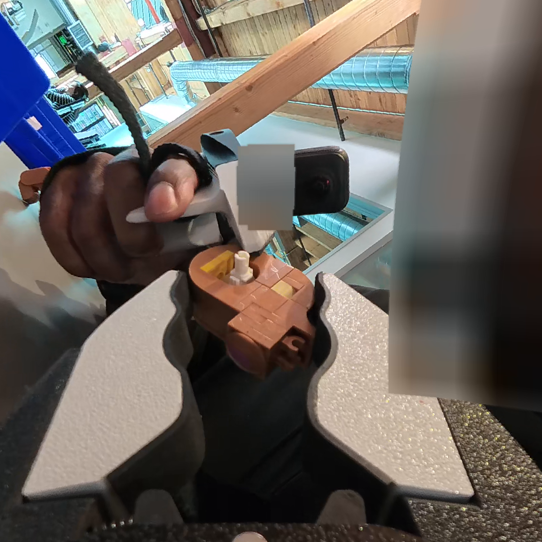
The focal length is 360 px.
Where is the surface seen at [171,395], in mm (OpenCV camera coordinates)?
(-22, 27, 74)

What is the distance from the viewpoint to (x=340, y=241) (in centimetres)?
415.2

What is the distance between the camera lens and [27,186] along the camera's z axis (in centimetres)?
39.3

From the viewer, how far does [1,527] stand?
0.05 metres

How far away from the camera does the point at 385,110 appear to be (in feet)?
12.63

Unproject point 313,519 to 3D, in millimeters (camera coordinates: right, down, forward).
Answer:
(27, 162, 221)

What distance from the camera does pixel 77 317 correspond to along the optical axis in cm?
30.4

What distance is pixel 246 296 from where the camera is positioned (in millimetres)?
120

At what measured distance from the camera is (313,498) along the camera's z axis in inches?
8.96

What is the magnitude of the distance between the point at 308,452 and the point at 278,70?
1961 mm

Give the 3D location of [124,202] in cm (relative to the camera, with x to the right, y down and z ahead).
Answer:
(-7.7, -3.4, 18.9)

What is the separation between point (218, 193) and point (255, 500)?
0.21 meters

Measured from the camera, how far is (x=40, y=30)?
508.5 centimetres

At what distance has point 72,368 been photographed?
3.15 inches
